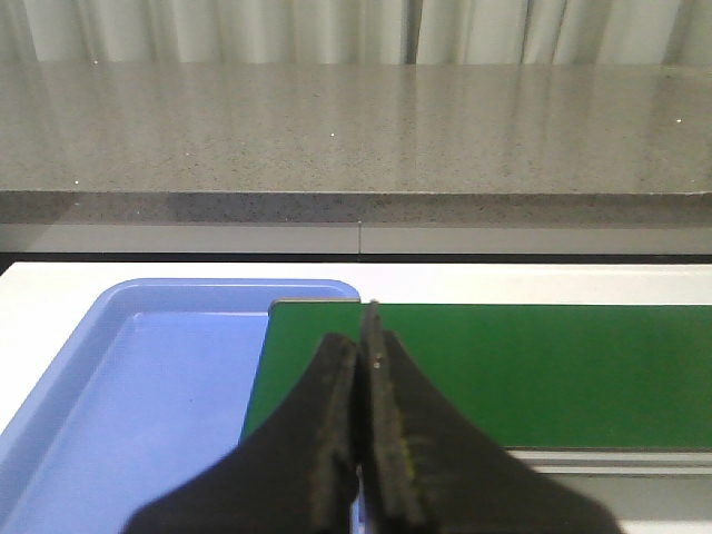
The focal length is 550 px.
[request] Calculate the distance from the blue tray at (134, 399) to the spot at pixel (217, 476). Spell it out.
[reply] Forty-five centimetres.
[request] What's the distance between the spot at pixel (267, 42) and the spot at pixel (622, 17)? Spell it out.
[reply] Sixty-six centimetres.
[request] What is the depth value of the spot at pixel (217, 476)? Spell it out.
[reply] Six centimetres.
